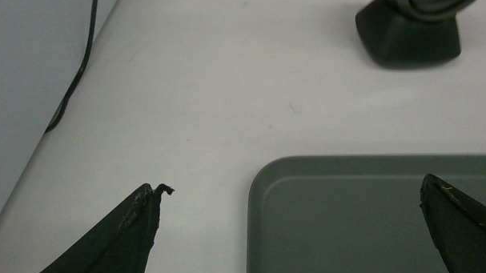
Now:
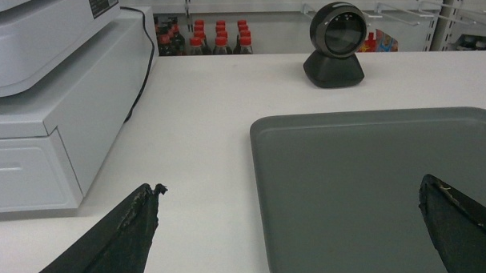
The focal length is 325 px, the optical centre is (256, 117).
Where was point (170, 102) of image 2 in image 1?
[130, 86]
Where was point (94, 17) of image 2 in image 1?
out of view
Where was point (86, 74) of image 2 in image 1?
out of view
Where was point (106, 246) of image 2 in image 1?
on the gripper
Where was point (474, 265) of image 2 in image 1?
on the gripper
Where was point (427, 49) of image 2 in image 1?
out of view
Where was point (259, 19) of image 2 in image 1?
out of view
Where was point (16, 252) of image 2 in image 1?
out of view
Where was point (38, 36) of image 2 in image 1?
out of view
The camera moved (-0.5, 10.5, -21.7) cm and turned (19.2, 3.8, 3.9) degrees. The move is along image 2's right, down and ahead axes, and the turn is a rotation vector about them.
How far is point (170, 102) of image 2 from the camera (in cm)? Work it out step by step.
In image 1: (130, 86)
Lens distortion: small
Corrected for the turn = (130, 86) rotated by (-19.2, -3.8, -3.9) degrees = (102, 207)
Disparity in y = 207 − 102 = 105 px
Pixels from centre = 207 − 117 = 90 px
Depth = (focal length × move down − pixels from centre × move ahead) ÷ disparity = (325 × 10.5 − 90 × (-21.7)) ÷ 105 = (3412.5 − (-1953)) ÷ 105 = 5365.5 ÷ 105 = 51.1 cm
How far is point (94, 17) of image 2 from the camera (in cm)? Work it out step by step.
In image 1: out of view, so can't triangulate
Depth ≈ 38.5 cm
